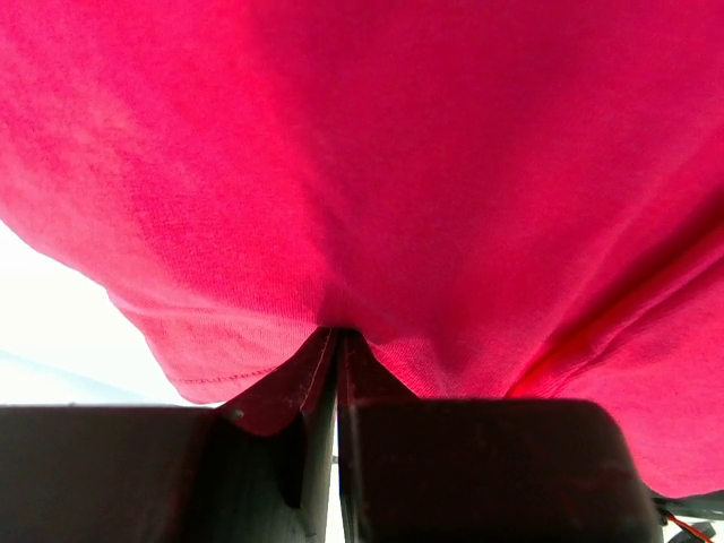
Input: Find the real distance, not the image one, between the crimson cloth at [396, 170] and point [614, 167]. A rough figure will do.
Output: Roughly 5 cm in a straight line.
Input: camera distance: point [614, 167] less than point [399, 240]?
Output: Yes.
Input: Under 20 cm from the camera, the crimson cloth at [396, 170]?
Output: Yes.
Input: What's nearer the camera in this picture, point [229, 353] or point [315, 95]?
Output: Pretty sure it's point [315, 95].
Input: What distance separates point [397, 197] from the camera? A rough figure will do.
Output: Somewhere near 11 cm.
